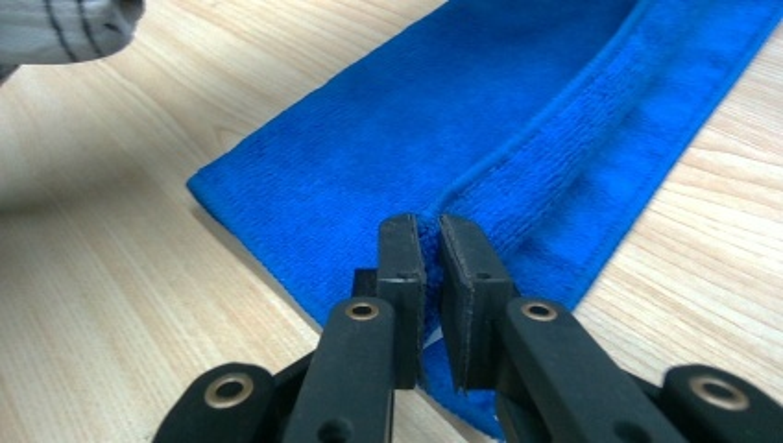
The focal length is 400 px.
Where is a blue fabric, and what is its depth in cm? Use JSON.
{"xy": [540, 69], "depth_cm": 20.0}
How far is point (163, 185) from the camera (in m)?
0.18
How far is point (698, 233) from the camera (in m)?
0.15
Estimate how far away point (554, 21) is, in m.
0.22
